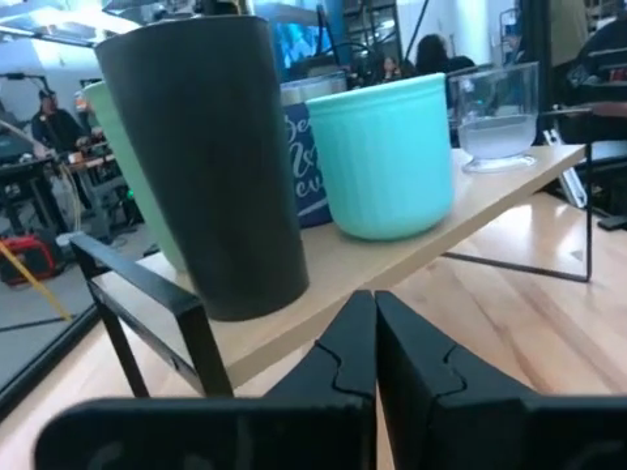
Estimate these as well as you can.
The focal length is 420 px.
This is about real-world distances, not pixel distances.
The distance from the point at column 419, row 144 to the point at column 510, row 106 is 16.1 cm.
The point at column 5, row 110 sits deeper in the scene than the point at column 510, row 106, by 436.6 cm.
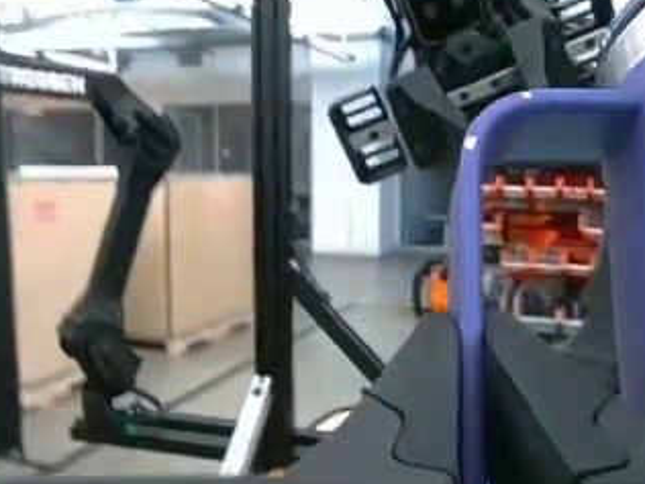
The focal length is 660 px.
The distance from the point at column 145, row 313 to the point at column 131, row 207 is 338.4 cm.
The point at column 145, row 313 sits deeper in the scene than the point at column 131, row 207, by 325.3 cm.
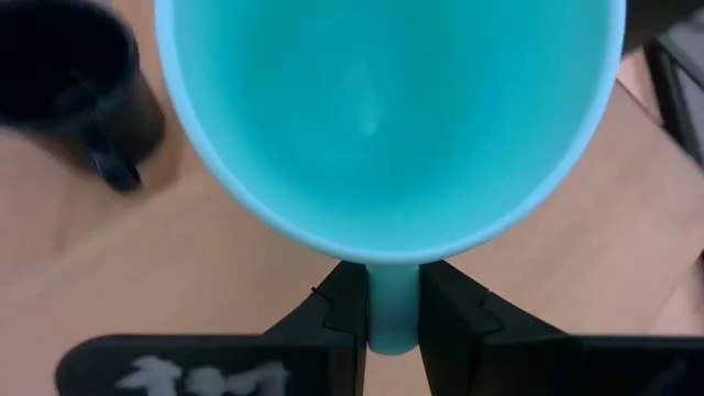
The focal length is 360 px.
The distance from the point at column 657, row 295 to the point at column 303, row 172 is 20.5 cm.
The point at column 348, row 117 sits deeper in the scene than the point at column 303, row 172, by 2.4 cm.
